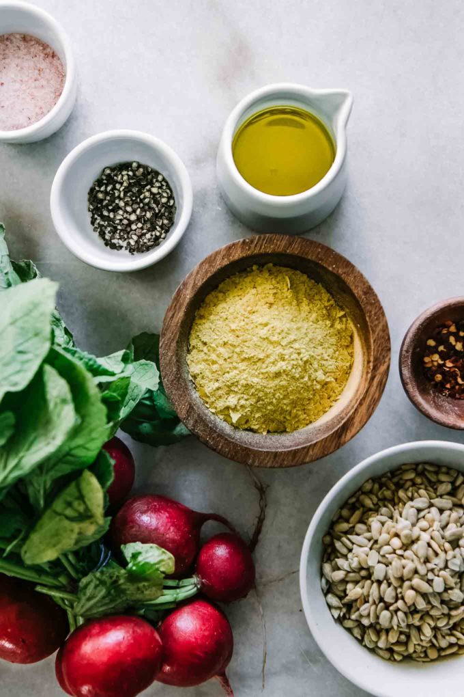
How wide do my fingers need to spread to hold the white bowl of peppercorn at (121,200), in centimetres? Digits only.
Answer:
6.9
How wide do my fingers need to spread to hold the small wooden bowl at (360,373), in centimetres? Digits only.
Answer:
10.5
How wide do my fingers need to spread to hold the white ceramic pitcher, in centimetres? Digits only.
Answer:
6.1
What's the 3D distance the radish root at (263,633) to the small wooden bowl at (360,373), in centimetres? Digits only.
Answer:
14.5
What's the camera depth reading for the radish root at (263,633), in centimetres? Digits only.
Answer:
53.1
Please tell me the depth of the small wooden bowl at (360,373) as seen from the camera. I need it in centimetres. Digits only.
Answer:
48.8
